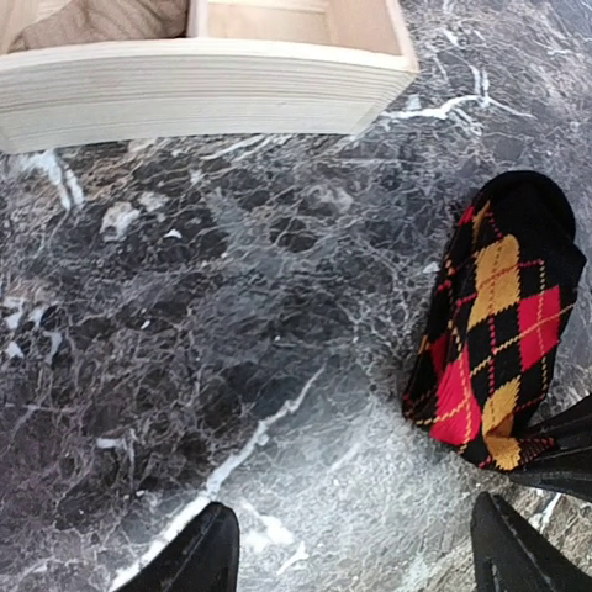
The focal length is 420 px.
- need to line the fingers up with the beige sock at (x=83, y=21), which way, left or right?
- From what I can see, left.
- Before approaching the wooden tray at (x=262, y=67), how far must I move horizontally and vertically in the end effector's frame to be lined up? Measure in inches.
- Go 1.2 inches left and 4.2 inches up.
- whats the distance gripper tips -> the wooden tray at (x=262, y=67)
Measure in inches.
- About 5.4 inches.
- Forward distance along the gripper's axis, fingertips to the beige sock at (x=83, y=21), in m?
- 0.083 meters forward.
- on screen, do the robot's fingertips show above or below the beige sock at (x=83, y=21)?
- The robot's fingertips appear below the beige sock at (x=83, y=21) in the frame.
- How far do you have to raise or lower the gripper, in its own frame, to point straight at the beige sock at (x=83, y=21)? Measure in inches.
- It's 5.3 inches up.
